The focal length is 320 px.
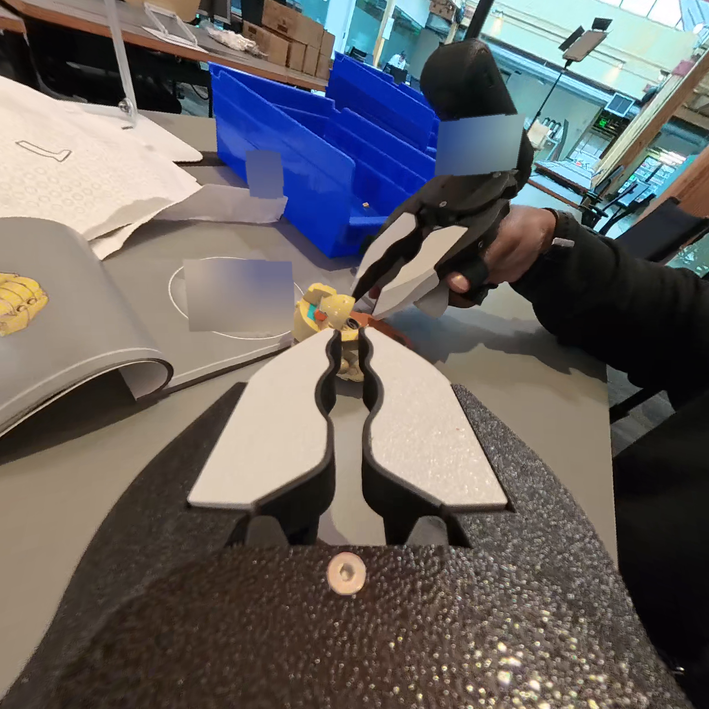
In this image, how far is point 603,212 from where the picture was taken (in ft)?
11.940

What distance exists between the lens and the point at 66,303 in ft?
0.519

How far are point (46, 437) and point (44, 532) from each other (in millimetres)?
45

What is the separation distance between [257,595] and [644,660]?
5.5 centimetres

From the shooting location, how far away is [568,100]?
5031 millimetres

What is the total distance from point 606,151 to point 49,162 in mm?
6870

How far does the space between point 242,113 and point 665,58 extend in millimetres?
6840

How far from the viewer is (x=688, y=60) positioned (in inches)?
159.29

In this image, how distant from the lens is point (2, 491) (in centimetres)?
12.9

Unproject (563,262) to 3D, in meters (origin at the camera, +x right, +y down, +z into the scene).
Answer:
(0.196, -0.086, 0.300)

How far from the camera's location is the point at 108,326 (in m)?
0.159

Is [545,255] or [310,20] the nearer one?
[545,255]

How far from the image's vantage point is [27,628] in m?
0.107

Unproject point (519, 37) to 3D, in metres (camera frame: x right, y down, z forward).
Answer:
(2.476, -4.729, 4.824)

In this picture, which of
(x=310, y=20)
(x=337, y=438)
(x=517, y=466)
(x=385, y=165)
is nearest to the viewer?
(x=517, y=466)

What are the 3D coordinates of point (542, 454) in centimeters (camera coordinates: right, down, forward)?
(15.2, 8.2, 25.7)

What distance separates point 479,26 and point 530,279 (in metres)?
1.297

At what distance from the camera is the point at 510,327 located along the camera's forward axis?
398mm

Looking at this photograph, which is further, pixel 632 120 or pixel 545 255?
pixel 632 120

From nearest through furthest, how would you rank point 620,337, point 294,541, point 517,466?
1. point 517,466
2. point 294,541
3. point 620,337

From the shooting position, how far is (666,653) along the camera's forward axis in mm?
169

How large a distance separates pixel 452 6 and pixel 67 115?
722.1cm

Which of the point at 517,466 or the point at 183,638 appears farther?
the point at 517,466
